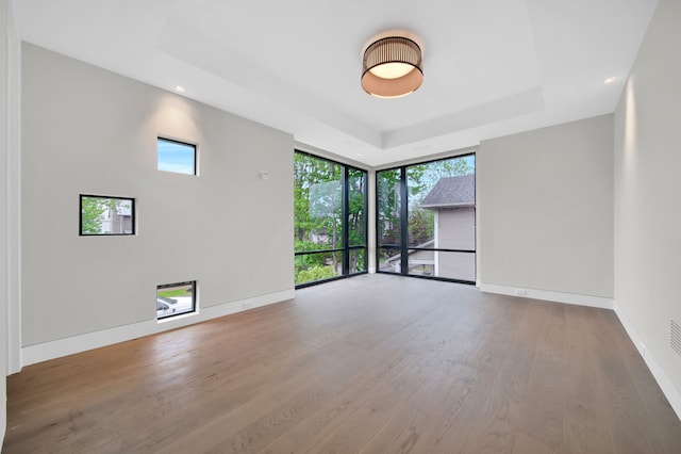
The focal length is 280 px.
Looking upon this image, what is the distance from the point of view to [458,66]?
3318mm

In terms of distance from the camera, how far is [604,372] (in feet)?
7.56

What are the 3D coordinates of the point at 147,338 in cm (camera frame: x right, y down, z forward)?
(-213, 123, 304)

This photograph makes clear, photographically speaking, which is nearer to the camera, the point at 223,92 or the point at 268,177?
the point at 223,92

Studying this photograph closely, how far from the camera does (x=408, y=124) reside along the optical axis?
16.9ft

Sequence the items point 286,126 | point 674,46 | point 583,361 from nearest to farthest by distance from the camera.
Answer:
point 674,46 < point 583,361 < point 286,126

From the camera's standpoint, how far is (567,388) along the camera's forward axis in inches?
81.5

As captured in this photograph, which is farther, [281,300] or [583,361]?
[281,300]

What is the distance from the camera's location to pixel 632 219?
2.94 m

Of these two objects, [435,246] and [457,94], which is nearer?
[457,94]

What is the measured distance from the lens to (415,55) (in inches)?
109

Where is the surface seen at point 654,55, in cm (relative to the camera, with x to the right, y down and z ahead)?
(249, -135, 218)

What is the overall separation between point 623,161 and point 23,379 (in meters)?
6.42

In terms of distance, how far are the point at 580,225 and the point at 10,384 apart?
674 centimetres

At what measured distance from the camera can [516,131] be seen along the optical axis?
470 cm

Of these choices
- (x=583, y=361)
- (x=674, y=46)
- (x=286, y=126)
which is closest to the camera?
(x=674, y=46)

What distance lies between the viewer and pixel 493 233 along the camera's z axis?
509 centimetres

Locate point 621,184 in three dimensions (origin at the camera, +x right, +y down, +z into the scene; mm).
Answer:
(3492, -522, 3416)

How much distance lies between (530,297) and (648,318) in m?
2.29

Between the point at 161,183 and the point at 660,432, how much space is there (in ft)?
15.2

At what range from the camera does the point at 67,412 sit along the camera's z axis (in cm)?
183

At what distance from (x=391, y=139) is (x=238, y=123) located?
2933mm

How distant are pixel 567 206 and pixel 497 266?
1.46m
